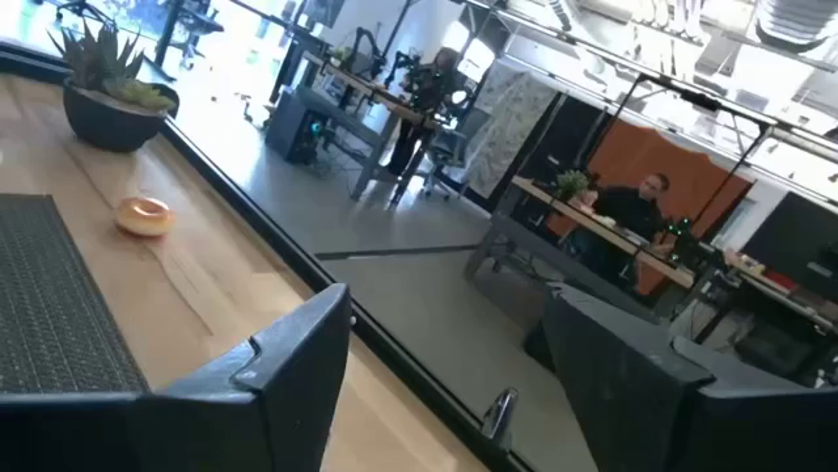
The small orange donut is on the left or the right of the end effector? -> left
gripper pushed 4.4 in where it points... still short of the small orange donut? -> yes
